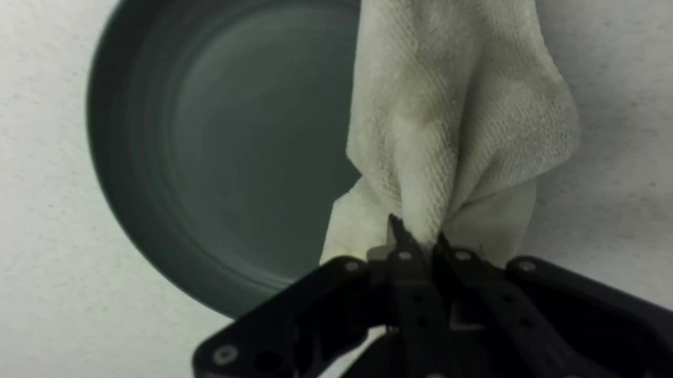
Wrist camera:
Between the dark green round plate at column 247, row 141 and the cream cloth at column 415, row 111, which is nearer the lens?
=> cream cloth
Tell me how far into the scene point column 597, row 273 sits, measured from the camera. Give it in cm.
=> 26.6
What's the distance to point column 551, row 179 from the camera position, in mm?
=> 240
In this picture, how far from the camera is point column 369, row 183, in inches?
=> 6.7
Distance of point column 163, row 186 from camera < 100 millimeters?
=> nope
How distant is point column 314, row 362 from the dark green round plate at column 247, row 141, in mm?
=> 173
